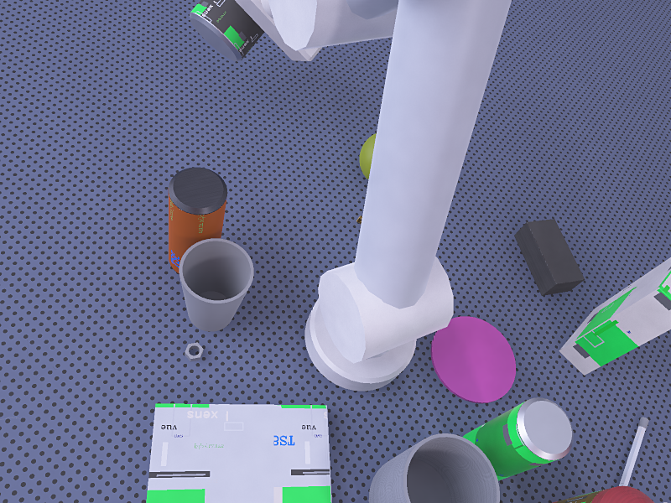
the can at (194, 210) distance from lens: 0.527 m.
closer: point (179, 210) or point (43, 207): Point (179, 210).
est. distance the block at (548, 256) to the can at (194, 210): 0.443 m.
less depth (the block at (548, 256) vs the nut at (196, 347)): The nut.
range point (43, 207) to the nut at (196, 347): 0.232 m.
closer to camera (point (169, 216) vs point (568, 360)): Point (169, 216).
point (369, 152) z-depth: 0.721 m.
